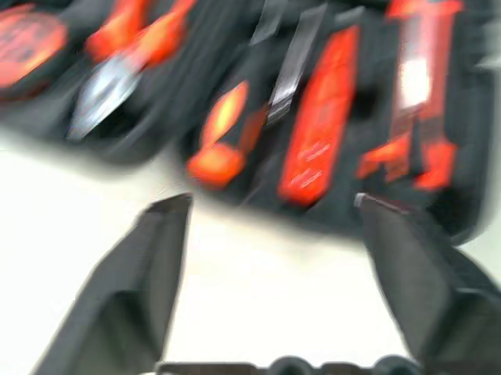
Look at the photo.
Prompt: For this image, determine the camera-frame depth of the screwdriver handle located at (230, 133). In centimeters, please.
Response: 14

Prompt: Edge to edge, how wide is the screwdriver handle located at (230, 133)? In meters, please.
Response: 0.03

